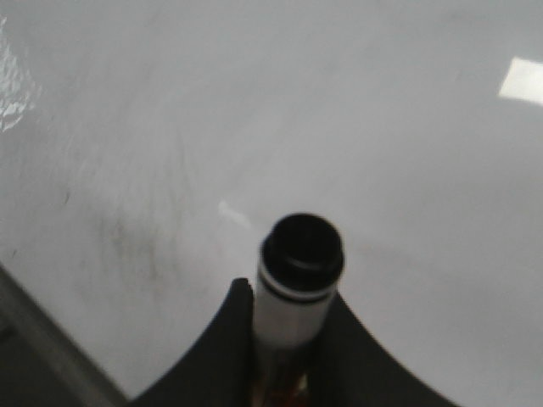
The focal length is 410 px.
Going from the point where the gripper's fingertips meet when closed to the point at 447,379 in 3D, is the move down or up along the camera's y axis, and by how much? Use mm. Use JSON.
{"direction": "down", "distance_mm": 38}

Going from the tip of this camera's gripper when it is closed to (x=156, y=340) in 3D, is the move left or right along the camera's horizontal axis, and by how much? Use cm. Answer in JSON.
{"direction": "left", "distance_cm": 5.8}

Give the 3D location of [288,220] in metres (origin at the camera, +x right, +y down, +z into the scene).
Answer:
(0.002, 0.005, 0.079)

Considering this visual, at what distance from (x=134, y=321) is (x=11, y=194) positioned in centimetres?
11.2

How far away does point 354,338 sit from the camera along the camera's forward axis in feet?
0.265

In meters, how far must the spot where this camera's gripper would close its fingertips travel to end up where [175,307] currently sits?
0.100

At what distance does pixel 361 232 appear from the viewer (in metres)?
0.181

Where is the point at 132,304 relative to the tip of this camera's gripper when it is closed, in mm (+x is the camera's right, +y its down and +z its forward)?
(-72, 23, 92)

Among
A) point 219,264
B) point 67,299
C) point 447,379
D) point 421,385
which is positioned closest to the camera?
point 421,385

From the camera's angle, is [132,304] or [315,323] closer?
[315,323]

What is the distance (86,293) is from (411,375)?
195 millimetres

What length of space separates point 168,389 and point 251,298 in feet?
0.116

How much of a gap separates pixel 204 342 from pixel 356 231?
113 mm

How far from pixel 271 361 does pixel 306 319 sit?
18 millimetres

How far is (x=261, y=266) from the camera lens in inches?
2.98

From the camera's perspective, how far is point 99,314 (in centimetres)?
21.5

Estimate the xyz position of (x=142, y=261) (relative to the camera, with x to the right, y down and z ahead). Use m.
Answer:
(-0.068, 0.034, 0.214)

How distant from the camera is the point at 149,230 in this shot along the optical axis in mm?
217

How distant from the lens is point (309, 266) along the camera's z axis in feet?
0.238

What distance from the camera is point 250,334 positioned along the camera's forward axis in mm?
86

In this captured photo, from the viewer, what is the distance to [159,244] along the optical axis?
21.3 centimetres

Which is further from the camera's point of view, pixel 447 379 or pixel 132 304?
pixel 132 304

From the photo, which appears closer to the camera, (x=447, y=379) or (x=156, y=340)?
(x=447, y=379)

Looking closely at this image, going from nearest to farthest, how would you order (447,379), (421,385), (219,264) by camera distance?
(421,385)
(447,379)
(219,264)

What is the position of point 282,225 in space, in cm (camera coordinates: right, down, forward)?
(0.1, 0.6, 7.7)

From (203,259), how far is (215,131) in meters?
0.067

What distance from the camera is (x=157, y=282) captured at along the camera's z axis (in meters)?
0.208
